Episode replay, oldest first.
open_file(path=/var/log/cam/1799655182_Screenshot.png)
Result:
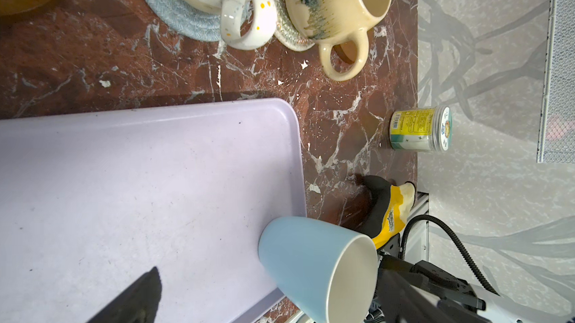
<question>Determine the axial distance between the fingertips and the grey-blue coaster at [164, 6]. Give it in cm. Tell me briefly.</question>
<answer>15.1cm more.</answer>
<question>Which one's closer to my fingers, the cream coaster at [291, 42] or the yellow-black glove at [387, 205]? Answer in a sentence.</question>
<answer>The cream coaster, it's closer.</answer>
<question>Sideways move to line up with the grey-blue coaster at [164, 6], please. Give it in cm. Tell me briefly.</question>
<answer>Estimate: 8.2cm left.</answer>
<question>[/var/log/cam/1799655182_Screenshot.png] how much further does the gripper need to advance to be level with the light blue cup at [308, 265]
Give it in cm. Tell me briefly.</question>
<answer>7.2cm forward.</answer>
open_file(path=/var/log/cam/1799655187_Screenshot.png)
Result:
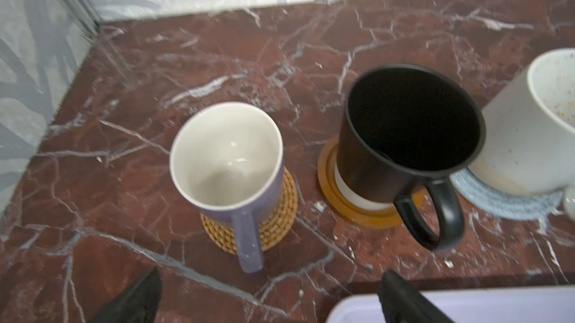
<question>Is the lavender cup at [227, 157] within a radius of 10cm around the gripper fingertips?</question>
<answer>No</answer>
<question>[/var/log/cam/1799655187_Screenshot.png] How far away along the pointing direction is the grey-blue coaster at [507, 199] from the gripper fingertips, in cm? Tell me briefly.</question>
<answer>11.9cm in the pointing direction.</answer>
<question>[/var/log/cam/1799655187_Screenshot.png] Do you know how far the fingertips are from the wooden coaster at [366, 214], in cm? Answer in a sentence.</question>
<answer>The gap is 16.2cm.</answer>
